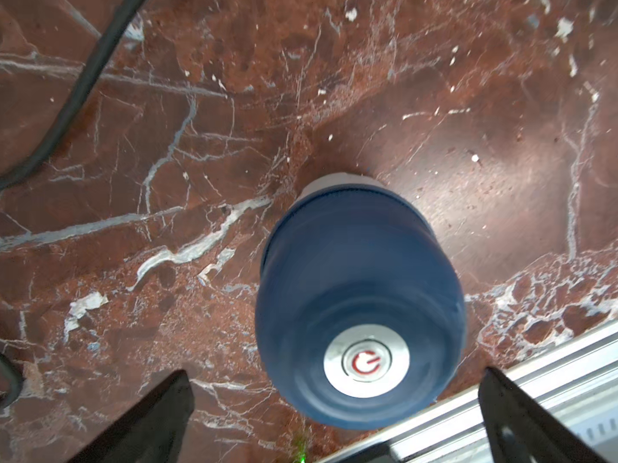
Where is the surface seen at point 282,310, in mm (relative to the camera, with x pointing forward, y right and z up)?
(100, -8, -25)

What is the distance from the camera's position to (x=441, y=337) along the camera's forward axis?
97mm

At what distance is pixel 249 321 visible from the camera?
23.5cm

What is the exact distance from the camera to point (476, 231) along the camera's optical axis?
0.20 m

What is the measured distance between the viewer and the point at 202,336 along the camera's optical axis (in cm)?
24.1

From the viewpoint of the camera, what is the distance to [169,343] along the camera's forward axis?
0.803ft

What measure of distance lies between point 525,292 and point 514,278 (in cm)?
1.7

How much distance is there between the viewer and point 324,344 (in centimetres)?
9.7

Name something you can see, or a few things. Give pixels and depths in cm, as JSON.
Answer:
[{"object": "round grey button", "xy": [364, 361], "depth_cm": 9.9}]

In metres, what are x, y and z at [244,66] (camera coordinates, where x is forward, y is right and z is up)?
(0.172, -0.038, 0.092)

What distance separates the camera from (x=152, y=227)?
21.0cm

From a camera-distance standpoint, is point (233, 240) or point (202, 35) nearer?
point (202, 35)

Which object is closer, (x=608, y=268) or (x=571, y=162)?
(x=571, y=162)

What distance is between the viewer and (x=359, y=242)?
9.9cm

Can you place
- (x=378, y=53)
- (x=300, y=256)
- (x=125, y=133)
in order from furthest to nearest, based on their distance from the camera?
1. (x=125, y=133)
2. (x=378, y=53)
3. (x=300, y=256)

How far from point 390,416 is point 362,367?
0.089ft

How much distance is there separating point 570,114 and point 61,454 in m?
0.49

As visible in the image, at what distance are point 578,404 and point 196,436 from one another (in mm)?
353
